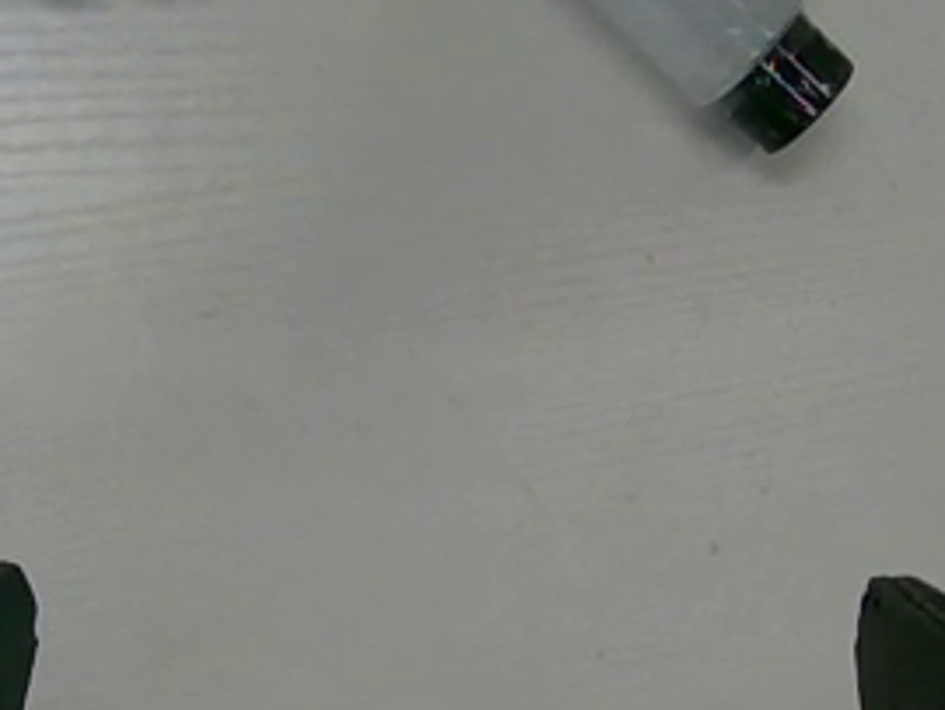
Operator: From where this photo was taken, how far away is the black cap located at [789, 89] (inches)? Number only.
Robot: 12.7
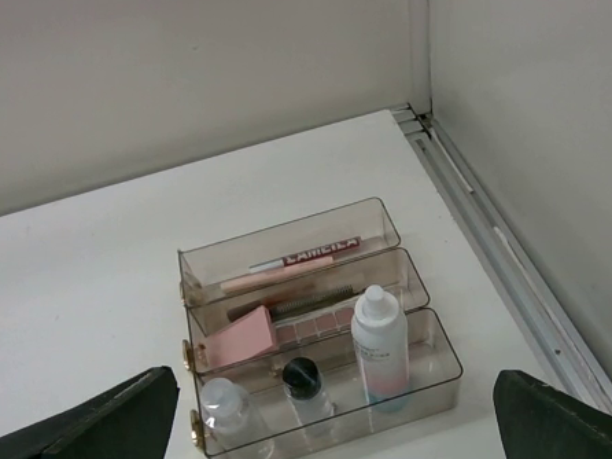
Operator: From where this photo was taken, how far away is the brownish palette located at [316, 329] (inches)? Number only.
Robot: 21.4
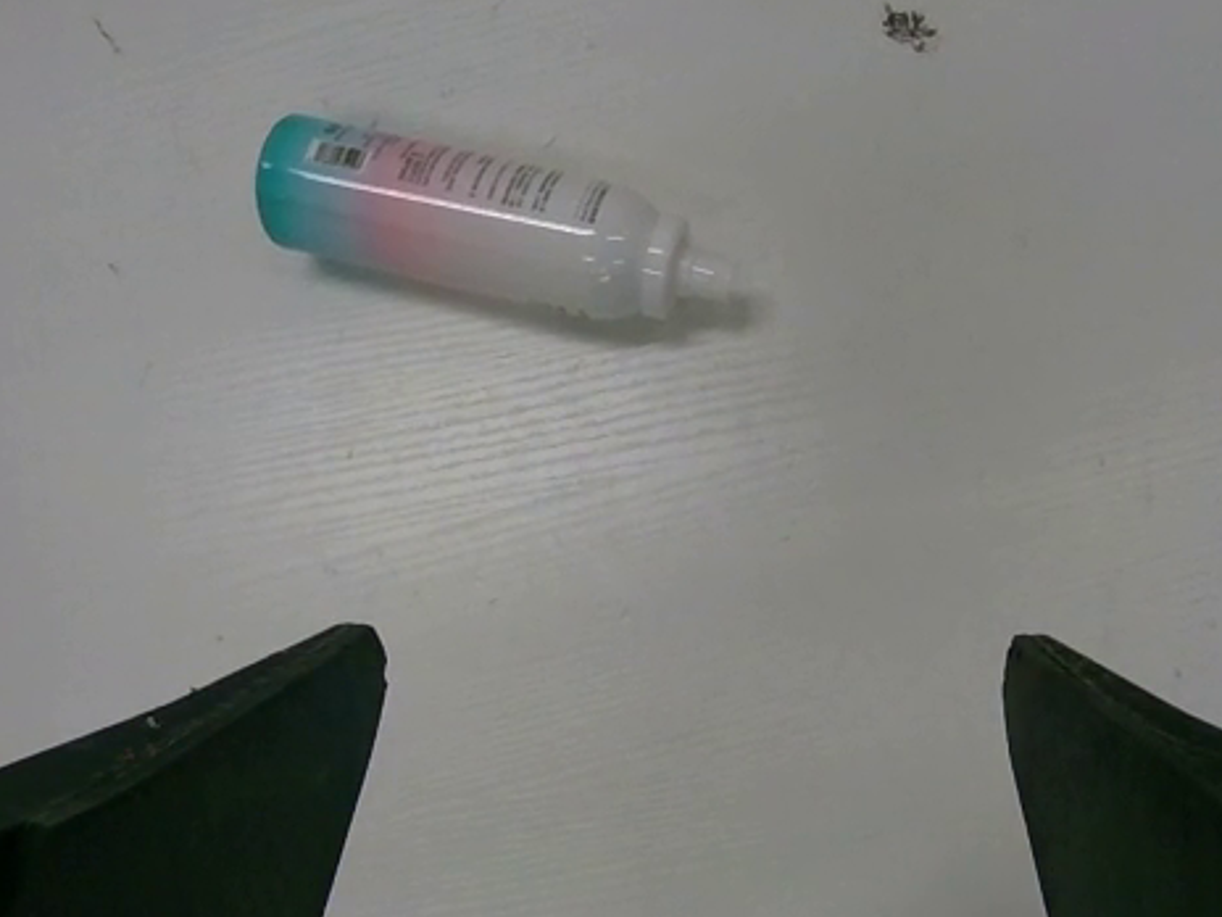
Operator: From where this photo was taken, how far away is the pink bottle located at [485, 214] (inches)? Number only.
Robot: 12.7
